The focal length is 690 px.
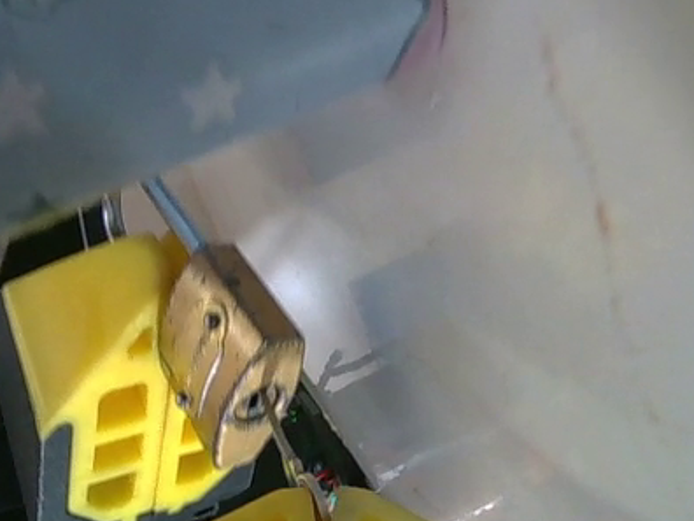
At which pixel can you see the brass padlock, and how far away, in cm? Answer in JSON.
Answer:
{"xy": [223, 353], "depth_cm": 11.1}

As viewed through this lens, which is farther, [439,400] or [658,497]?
[439,400]

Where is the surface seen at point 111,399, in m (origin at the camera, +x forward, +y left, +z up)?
(0.124, 0.043, -0.026)

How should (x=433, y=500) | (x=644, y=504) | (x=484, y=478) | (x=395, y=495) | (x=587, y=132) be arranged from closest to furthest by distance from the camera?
1. (x=587, y=132)
2. (x=644, y=504)
3. (x=484, y=478)
4. (x=433, y=500)
5. (x=395, y=495)

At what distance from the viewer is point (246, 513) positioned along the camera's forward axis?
8.1cm

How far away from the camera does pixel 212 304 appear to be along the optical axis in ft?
0.36

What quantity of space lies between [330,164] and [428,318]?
4.3cm

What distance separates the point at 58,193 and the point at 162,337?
0.05 metres

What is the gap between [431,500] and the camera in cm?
22.3

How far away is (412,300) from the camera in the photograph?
0.470 ft

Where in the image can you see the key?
(284, 444)

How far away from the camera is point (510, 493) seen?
136 mm

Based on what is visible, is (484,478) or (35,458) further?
(484,478)

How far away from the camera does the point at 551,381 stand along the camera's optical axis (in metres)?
0.10

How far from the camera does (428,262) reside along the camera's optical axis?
123 mm

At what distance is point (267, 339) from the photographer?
107 mm

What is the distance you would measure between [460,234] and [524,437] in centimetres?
3.7

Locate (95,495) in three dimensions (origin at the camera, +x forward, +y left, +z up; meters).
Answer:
(0.135, 0.051, -0.047)
